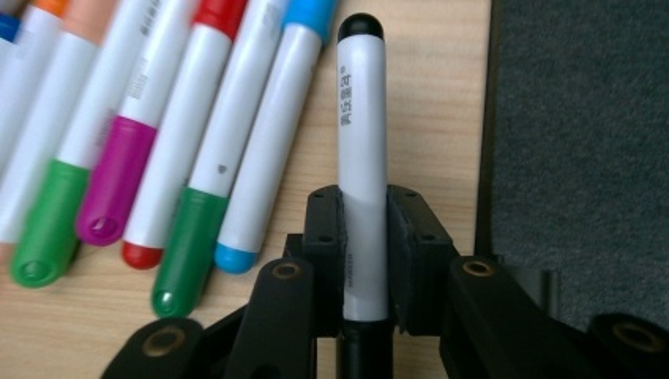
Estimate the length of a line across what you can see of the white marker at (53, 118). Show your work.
True size ≈ 1.4 cm
Opposite edges: (30, 109), (67, 124)
Size in the image = √((67 - 30)² + (124 - 109)²) = 40 px
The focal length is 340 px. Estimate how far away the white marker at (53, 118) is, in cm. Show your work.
Depth = focal length × true size / size in the image = 340 × 1.4 / 40 = 11.9 cm
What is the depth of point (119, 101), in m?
0.127
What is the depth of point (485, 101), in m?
0.129
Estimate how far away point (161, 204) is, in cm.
12.2
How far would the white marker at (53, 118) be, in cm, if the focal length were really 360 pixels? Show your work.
Depth = focal length × true size / size in the image = 360 × 1.4 / 40 = 12.6 cm
